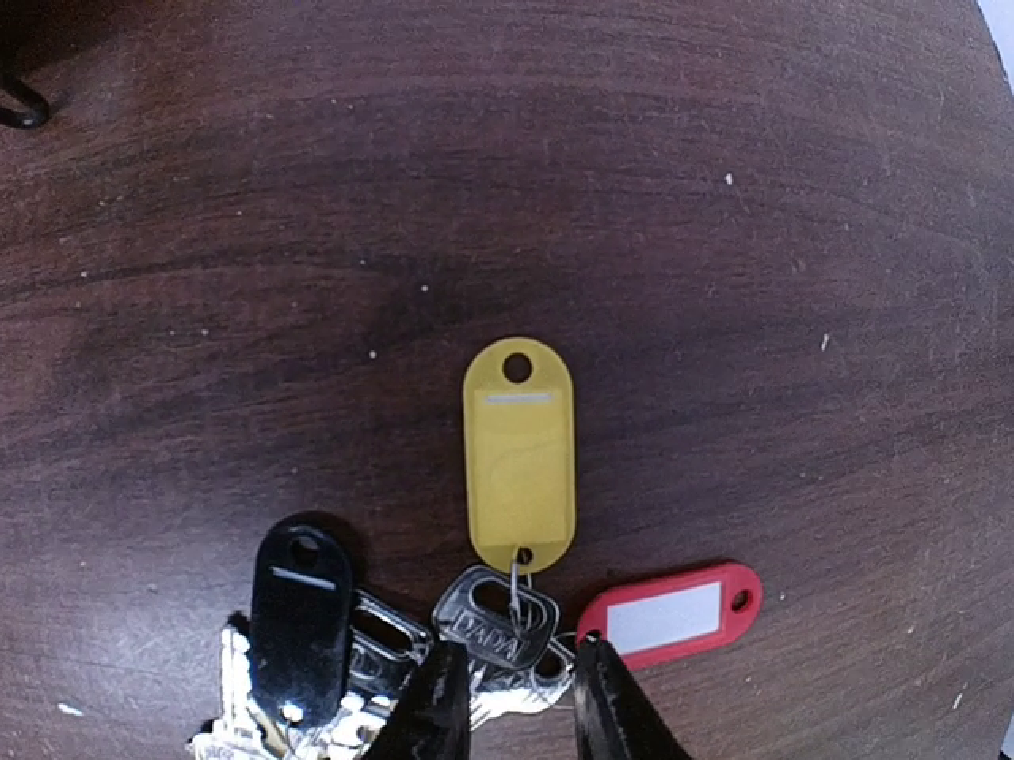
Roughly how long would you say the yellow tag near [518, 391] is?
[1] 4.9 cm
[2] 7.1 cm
1
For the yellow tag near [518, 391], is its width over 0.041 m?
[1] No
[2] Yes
1
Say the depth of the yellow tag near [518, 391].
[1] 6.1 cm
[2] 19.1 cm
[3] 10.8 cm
3
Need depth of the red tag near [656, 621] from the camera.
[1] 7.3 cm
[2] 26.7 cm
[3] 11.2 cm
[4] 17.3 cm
3
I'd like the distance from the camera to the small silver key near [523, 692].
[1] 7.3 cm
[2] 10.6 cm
2
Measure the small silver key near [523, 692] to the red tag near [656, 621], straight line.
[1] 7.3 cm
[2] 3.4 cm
2
